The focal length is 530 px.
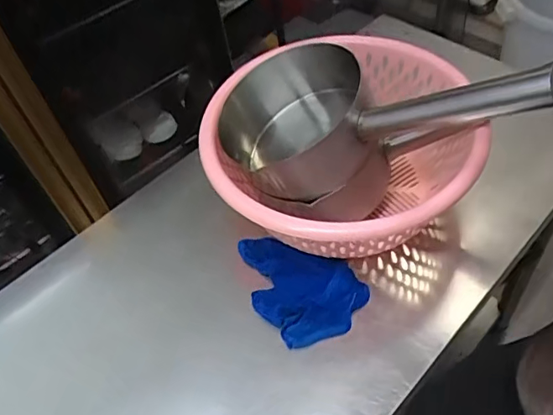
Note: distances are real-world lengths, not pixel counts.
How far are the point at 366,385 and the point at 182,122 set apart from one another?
52.46 inches

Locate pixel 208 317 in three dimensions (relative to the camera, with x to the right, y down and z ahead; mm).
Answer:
(-88, 144, 693)

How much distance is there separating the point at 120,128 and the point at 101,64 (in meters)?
0.265

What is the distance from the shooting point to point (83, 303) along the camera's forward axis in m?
0.722

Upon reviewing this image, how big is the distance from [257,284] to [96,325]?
8.46 inches

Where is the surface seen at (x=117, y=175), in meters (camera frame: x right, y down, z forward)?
(-0.487, -0.097, 1.659)

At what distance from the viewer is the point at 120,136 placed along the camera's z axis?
1.624m

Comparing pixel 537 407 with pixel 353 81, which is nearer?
pixel 537 407

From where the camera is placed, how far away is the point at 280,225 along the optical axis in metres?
0.595

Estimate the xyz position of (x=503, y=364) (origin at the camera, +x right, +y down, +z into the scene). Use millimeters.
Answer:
(155, 107, 350)

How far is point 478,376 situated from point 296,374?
1.001 ft

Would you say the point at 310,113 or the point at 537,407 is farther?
the point at 310,113

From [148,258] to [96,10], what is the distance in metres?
1.101

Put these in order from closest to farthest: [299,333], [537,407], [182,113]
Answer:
1. [537,407]
2. [299,333]
3. [182,113]

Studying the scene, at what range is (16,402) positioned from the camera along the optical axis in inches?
25.40

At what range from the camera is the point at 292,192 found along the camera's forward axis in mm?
652

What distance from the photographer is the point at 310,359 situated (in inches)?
24.80

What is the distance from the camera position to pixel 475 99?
493mm

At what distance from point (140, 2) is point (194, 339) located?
3.654 ft

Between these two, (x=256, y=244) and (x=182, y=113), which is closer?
(x=256, y=244)

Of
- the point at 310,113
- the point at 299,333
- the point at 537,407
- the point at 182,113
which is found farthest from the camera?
the point at 182,113

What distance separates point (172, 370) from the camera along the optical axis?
0.655 metres

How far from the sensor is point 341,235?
1.888 ft
